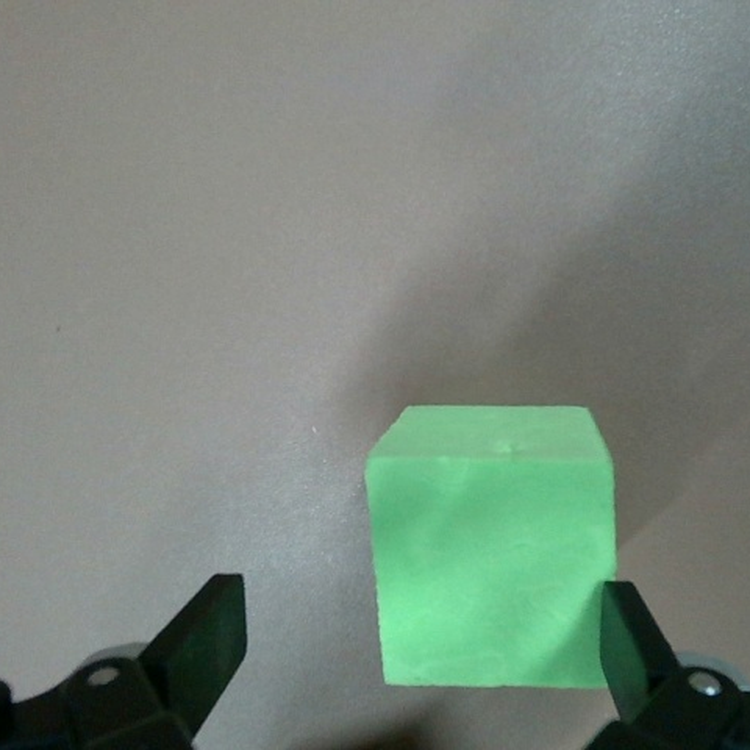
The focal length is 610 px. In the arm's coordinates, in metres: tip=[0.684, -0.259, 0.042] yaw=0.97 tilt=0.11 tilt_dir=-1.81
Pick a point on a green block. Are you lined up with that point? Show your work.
Green block: at (491, 499)
Where the gripper would land: (424, 610)
Error right in the image ≈ 0.020 m
Error up in the image ≈ 0.037 m
Image right, in the arm's axes = (cos(yaw), sin(yaw)) = (cos(0.97), sin(0.97)) = (0.565, 0.825)
Image up, in the arm's axes = (-sin(yaw), cos(yaw)) = (-0.825, 0.565)
Move = error right × image right + error up × image up = 0.020 × (0.565, 0.825) + 0.037 × (-0.825, 0.565) = (-0.019, 0.037) m
Goal = tip + move = (0.684, -0.259) + (-0.019, 0.037) = (0.665, -0.222) m
Distance to move = √((-0.019)² + 0.037²) = 0.042 m
Lined up (within 0.02 m)? 0.042 ≥ 0.02, so no
